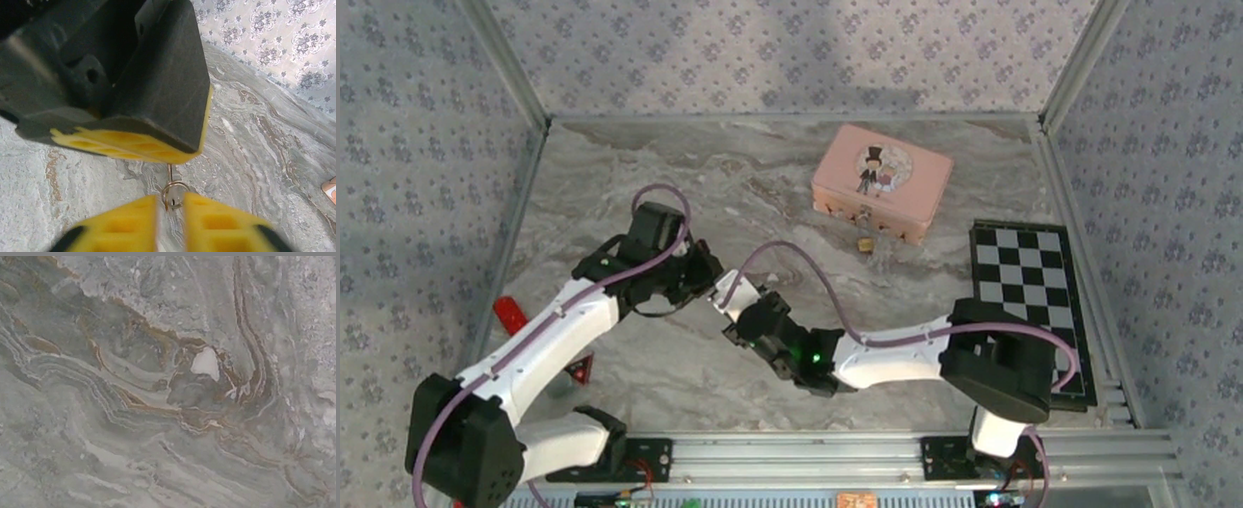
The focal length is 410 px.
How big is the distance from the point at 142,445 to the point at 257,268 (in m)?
0.131

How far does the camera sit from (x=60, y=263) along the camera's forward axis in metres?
0.198

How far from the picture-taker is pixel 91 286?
0.207 metres

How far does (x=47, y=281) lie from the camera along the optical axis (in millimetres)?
196

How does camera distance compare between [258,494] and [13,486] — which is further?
[258,494]

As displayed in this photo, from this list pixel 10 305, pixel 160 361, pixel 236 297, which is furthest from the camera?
pixel 236 297

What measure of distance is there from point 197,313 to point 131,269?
45 mm

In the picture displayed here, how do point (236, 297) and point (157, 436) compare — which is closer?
point (157, 436)

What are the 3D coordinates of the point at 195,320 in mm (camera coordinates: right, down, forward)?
(17, -35, 239)

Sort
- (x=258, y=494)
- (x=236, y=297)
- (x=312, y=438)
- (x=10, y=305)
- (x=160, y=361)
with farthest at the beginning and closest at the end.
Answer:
(x=312, y=438), (x=258, y=494), (x=236, y=297), (x=160, y=361), (x=10, y=305)

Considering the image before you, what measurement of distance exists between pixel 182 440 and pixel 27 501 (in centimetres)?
9.0

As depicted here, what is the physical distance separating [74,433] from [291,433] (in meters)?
0.160

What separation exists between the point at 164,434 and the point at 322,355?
144mm

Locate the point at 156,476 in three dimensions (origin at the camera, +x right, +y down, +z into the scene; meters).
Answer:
(-0.007, 0.054, 0.233)

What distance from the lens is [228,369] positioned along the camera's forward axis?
0.254 m

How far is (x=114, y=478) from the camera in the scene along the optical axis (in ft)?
0.721

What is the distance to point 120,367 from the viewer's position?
0.217 metres

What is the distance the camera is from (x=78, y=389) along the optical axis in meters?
0.207

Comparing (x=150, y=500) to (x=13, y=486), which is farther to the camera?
(x=150, y=500)

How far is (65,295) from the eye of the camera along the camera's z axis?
0.200 metres

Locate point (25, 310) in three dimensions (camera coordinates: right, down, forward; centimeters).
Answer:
(-6.2, -3.1, 19.2)

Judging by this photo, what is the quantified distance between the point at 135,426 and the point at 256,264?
126 millimetres

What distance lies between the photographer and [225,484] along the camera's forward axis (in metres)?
0.261
